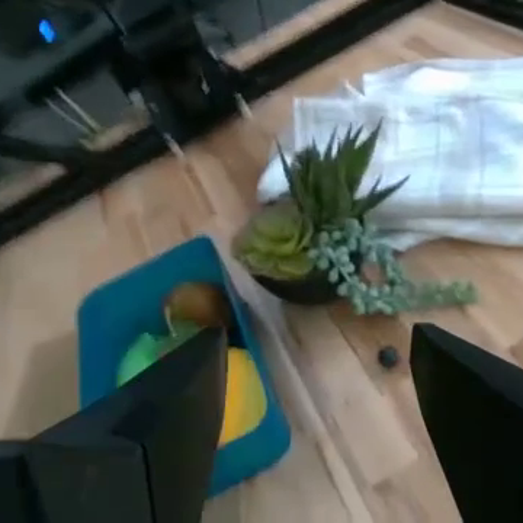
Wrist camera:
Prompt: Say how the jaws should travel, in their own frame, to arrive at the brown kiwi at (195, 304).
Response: left 79 mm, then down 106 mm, then forward 242 mm

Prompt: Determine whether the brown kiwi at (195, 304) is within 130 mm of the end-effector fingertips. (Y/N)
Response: N

